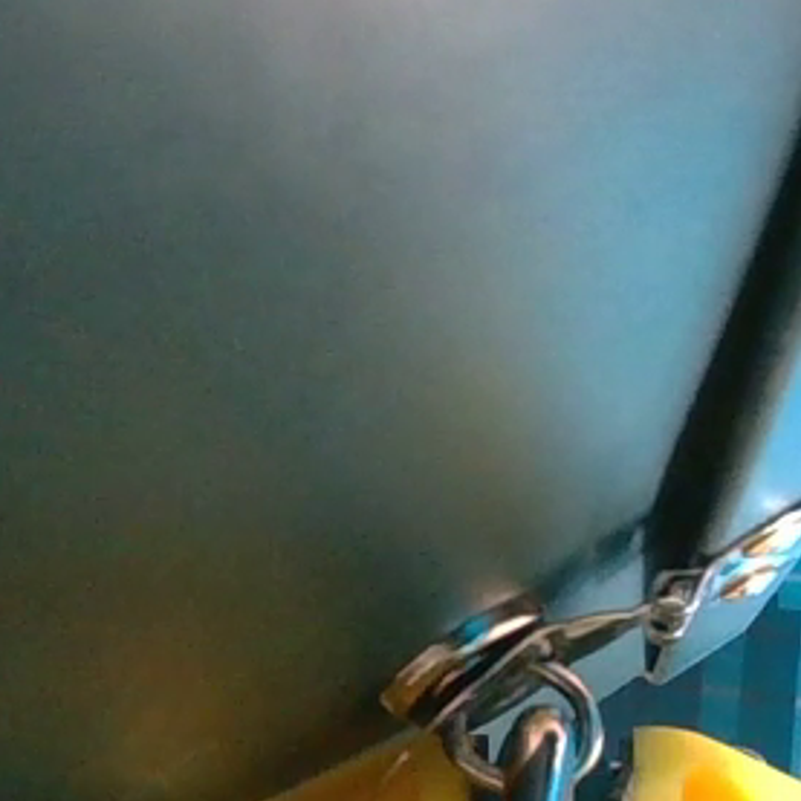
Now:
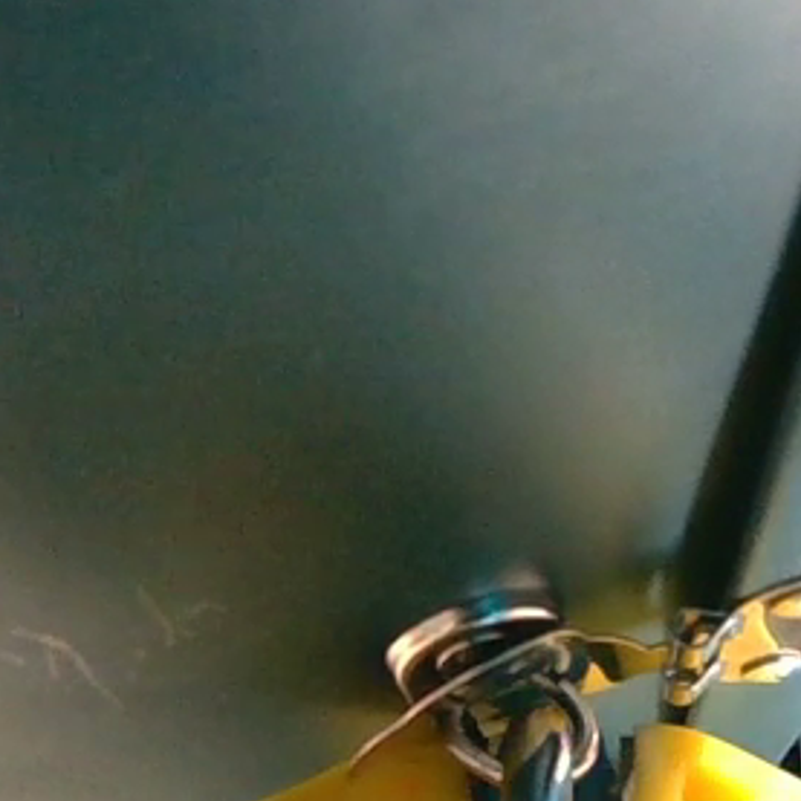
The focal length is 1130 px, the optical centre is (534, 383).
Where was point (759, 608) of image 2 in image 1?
moved
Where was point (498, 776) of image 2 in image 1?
on the gripper
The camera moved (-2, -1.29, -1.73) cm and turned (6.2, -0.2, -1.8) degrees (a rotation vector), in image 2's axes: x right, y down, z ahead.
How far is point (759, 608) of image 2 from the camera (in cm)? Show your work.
Match in image 1: it moved, so can't triangulate
Estimated depth ≈ 8.3 cm
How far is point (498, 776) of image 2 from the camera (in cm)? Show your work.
Match in image 1: it moves with the camera, so can't triangulate
Estimated depth ≈ 7.2 cm
